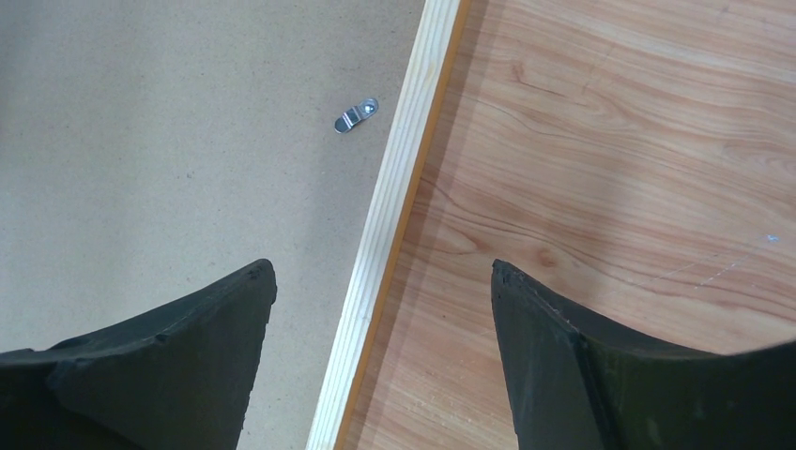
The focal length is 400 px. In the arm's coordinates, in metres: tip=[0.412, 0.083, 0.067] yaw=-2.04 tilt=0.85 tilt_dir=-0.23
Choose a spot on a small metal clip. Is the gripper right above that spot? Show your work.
Small metal clip: at (366, 108)
Going straight down, the gripper lands at: (410, 253)
Gap right in the picture ≈ -0.017 m
Gap up in the picture ≈ 0.070 m
Picture right, in the arm's axes = (cos(yaw), sin(yaw)) = (cos(-2.04), sin(-2.04)) = (-0.452, -0.892)
Picture up, in the arm's axes = (-sin(yaw), cos(yaw)) = (0.892, -0.452)
Move = gap right × picture right + gap up × picture up = -0.017 × (-0.452, -0.892) + 0.070 × (0.892, -0.452) = (0.070, -0.016) m
New position = tip + move = (0.412, 0.083) + (0.070, -0.016) = (0.482, 0.067) m
Distance to move = √(0.070² + (-0.016)²) = 0.072 m
Lined up (within 0.02 m)? 0.072 ≥ 0.02, so no
